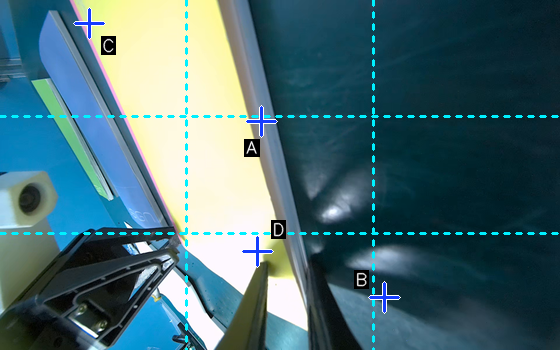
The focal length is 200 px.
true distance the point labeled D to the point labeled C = 6 inches
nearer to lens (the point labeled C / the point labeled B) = the point labeled B
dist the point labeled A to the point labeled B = 3 inches
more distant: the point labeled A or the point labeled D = the point labeled D
